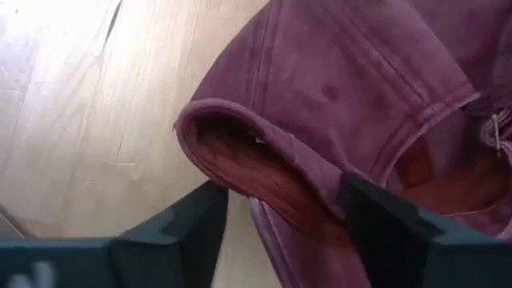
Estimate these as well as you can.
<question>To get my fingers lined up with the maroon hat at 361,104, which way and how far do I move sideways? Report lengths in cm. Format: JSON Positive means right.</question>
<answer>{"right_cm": 3.8}</answer>
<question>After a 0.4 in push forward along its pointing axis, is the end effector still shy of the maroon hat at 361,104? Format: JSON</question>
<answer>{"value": true}</answer>
